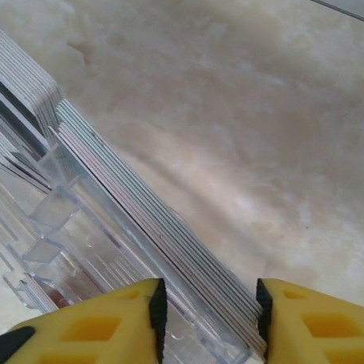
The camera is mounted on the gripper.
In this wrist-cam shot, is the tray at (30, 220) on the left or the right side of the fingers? left
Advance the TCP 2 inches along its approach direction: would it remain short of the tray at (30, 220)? yes
